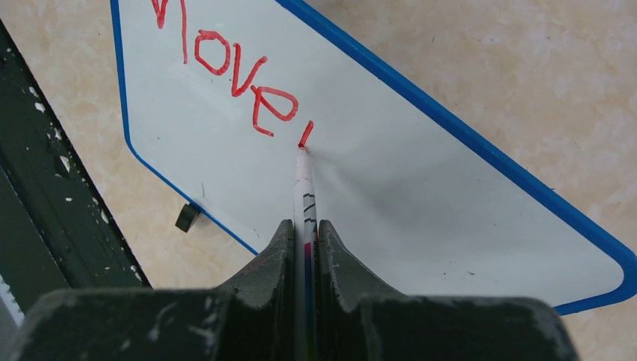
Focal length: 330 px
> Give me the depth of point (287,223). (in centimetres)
13.2 centimetres
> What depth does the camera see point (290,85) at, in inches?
6.3 inches
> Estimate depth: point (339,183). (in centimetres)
18.6 centimetres
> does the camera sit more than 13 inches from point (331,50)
No
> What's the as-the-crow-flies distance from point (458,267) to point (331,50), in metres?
0.135 metres
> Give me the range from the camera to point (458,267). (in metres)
0.182 metres
